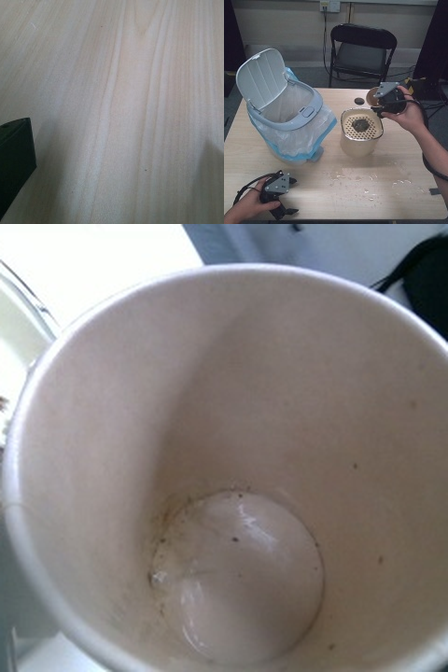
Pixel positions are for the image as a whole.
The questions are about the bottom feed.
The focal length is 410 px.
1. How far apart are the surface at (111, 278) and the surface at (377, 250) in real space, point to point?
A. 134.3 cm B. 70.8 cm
A
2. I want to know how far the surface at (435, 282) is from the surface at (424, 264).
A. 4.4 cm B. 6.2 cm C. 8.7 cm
A
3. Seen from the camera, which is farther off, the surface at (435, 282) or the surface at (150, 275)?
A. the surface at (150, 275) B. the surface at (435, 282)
B
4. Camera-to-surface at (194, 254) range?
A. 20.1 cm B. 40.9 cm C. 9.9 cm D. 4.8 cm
B
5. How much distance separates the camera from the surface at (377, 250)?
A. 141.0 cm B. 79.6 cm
A
